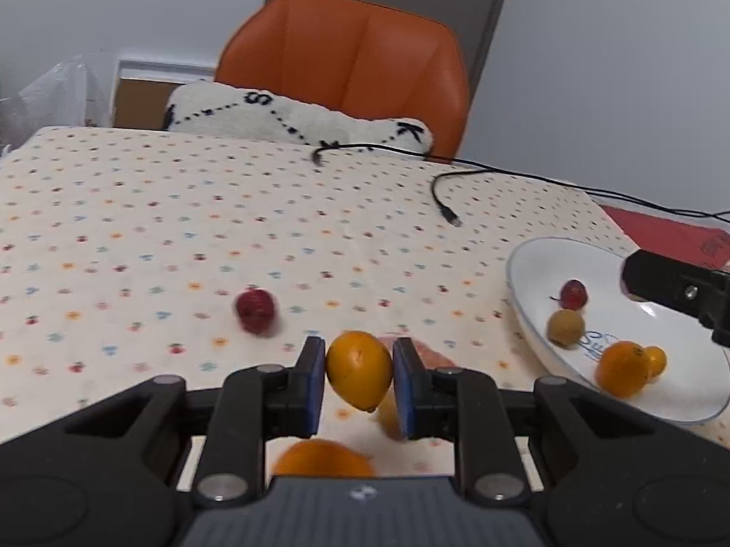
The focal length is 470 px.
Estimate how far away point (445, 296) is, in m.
0.337
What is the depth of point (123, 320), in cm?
23.9
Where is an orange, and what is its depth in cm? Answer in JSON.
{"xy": [308, 458], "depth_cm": 16.2}
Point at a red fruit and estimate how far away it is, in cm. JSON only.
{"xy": [255, 306], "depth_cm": 25.3}
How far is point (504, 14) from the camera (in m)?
1.605
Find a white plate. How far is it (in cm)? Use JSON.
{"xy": [692, 389], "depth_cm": 27.5}
